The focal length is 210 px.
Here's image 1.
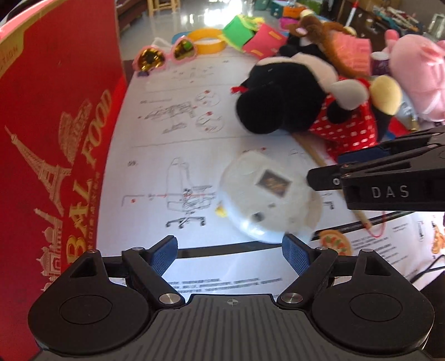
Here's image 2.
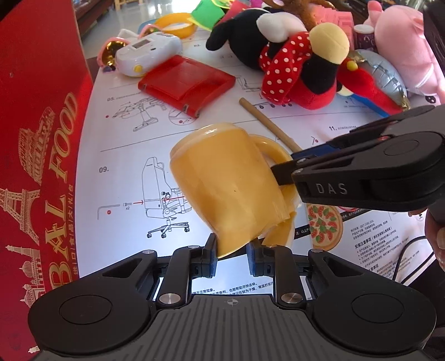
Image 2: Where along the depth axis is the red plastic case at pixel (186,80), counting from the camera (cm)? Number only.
21.9

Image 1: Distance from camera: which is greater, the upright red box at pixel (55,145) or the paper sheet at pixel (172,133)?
paper sheet

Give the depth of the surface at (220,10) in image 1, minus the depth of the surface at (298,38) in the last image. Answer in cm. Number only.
161.0

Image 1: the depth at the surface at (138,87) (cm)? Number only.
28.3

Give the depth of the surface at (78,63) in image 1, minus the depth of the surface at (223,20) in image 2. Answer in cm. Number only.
-9.4

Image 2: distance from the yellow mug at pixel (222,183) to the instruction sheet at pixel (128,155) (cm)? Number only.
12.6

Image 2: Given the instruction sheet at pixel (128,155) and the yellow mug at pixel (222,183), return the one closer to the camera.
yellow mug

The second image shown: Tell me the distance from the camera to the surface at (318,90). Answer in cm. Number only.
18.3

